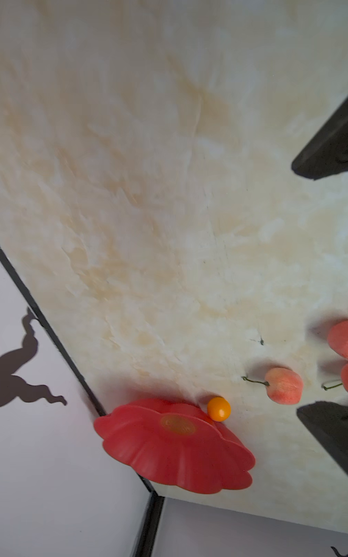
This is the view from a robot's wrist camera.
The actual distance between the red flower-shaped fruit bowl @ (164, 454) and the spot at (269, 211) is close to 47.9 cm.
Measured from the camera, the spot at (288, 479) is 41.5 cm away.
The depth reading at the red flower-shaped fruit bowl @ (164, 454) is 44.2 cm.
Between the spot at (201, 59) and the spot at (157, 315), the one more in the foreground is the spot at (201, 59).
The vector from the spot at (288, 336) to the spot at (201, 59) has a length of 26.8 cm.
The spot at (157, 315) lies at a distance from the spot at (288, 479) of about 40.9 cm.
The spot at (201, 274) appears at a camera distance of 25.8 cm.
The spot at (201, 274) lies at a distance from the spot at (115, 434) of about 35.1 cm.
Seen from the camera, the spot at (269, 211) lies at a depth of 21.3 cm.
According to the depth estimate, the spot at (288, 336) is 27.0 cm from the camera.
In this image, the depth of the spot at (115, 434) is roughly 41.1 cm.
